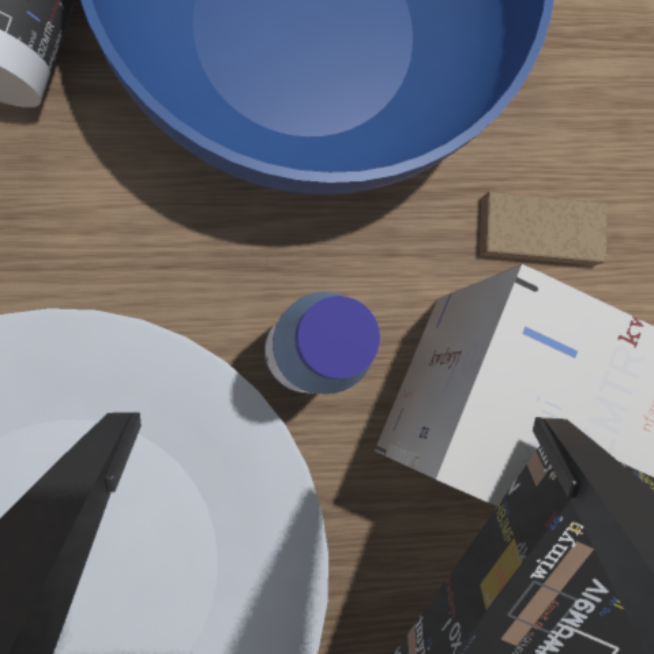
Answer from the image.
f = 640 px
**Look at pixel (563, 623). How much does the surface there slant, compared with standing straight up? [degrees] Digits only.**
62

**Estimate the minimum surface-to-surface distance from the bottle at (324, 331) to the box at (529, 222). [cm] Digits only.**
9.0

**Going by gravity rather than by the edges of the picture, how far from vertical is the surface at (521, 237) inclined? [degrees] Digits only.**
90

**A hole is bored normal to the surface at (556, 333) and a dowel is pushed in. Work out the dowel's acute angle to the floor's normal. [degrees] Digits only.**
0

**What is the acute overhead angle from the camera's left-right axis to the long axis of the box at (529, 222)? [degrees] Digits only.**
3

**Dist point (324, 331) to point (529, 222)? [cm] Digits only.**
17.4

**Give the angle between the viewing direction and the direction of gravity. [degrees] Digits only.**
10

